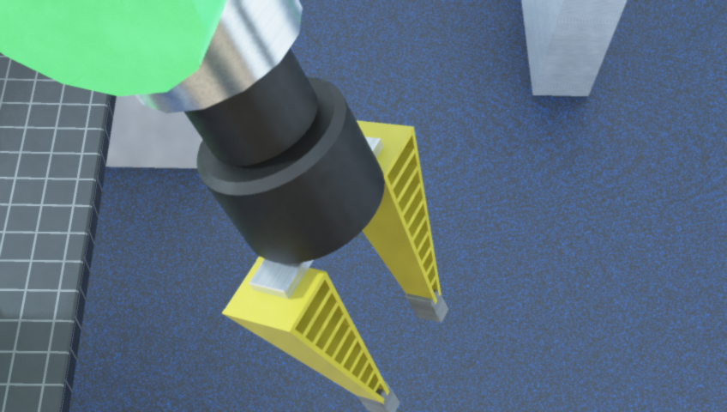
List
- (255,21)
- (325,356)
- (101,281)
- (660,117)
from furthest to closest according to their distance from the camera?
(660,117) → (101,281) → (325,356) → (255,21)

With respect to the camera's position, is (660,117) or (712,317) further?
(660,117)

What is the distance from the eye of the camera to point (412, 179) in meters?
0.481

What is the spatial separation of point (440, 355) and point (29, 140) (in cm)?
95.9

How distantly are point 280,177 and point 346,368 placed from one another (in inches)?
4.66

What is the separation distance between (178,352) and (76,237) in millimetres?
857

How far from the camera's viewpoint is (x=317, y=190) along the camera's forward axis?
0.391 meters

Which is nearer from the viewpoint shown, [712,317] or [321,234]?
[321,234]

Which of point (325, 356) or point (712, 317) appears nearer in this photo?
point (325, 356)

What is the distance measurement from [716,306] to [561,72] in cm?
52.8

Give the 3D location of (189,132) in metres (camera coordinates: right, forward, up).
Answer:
(-0.312, 1.745, 0.131)

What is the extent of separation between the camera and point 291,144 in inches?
15.18

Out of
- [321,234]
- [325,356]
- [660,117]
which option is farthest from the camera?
[660,117]

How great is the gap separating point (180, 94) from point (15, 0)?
65 mm

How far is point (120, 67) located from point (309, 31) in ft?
5.687

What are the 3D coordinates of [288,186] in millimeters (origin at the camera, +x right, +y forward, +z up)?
(-30, 384, 8)

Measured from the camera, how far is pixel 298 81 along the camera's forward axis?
38.2cm

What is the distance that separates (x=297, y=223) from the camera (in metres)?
0.398

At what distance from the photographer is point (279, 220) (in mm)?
396

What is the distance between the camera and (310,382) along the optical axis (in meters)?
1.640

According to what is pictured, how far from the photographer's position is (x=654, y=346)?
1703mm

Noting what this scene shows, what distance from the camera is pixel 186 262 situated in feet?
5.721

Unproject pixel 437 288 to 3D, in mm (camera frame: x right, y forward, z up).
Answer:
(40, 522, -44)
